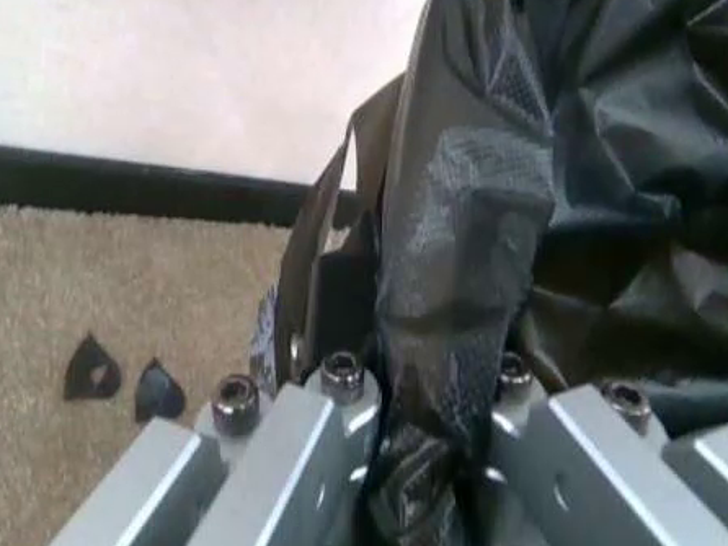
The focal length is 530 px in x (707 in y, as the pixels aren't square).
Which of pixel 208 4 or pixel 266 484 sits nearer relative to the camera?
pixel 266 484

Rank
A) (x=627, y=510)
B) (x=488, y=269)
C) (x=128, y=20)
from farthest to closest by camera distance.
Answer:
(x=128, y=20) → (x=488, y=269) → (x=627, y=510)

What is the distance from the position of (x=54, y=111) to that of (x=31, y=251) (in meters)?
0.099

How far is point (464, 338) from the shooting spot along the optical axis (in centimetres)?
9.1

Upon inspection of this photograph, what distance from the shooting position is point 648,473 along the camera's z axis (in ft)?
0.228

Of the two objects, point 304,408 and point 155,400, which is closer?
point 304,408

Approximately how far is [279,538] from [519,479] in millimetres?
42

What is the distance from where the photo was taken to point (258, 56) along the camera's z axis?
49.1 cm

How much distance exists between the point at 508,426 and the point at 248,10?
0.433m

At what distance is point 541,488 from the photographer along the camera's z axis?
0.084 metres

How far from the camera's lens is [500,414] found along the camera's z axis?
0.091 metres

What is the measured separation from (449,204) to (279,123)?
1.616 feet

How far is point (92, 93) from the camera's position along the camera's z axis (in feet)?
1.451

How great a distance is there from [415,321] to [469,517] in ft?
0.092

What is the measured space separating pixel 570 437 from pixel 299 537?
0.039 metres

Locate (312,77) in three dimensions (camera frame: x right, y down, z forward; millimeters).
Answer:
(-52, -151, 533)

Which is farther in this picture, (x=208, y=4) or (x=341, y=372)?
(x=208, y=4)

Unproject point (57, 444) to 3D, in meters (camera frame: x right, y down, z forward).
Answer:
(-0.241, 0.101, 0.409)

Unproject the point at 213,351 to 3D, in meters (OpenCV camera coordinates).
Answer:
(-0.151, 0.059, 0.527)

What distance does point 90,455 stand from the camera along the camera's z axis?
1.376 feet

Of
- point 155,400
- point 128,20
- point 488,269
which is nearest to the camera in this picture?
point 488,269

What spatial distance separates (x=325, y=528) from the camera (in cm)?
8.4

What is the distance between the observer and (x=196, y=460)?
0.256 ft
